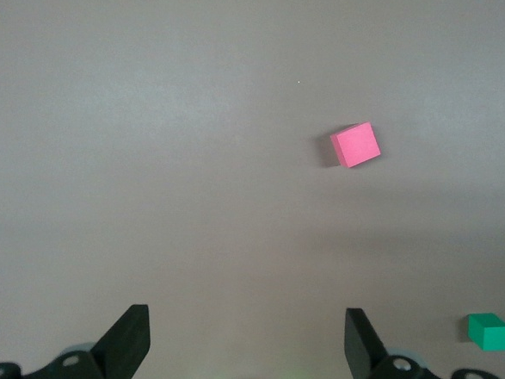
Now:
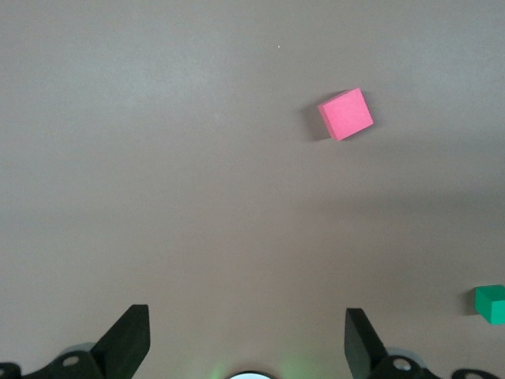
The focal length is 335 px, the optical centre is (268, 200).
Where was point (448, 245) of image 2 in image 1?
[444, 272]
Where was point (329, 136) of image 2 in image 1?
[338, 163]
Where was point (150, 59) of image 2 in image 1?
[182, 84]
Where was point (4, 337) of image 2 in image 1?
[7, 340]
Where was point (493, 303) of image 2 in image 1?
[485, 329]
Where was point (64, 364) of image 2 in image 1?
on the gripper
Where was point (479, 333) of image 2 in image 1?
[472, 361]
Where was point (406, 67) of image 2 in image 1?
[410, 107]
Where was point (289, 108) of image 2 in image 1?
[304, 136]
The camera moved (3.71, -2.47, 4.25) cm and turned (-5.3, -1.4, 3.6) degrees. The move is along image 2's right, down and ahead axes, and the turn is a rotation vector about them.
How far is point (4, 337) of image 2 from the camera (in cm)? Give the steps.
Match in image 1: (7, 340)
Lens distortion: small
With the camera's turn undone = (7, 340) rotated by (5.3, 1.4, -3.6) degrees = (36, 318)
Shift in x = 36 - 4 = 32 px
Pixels from centre = 36 - 268 = -232 px
Depth = (focal length * move right - pixels from centre * move ahead) / shift = (335 * 3.71 - (-232) * 4.25) / 32 = (1242.85 - (-986)) / 32 = 2228.85 / 32 = 69.7 cm
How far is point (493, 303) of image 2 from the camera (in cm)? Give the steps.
Match in image 1: (485, 329)
Lens distortion: small
With the camera's turn undone = (485, 329) rotated by (5.3, 1.4, -3.6) degrees = (497, 283)
Shift in y = 283 - 303 = -20 px
Pixels from centre = 283 - 200 = 83 px
Depth = (focal length * move down - pixels from centre * move ahead) / shift = (335 * (-2.47) - 83 * 4.25) / (-20) = (-827.45 - 352.75) / (-20) = -1180.2 / (-20) = 59.0 cm
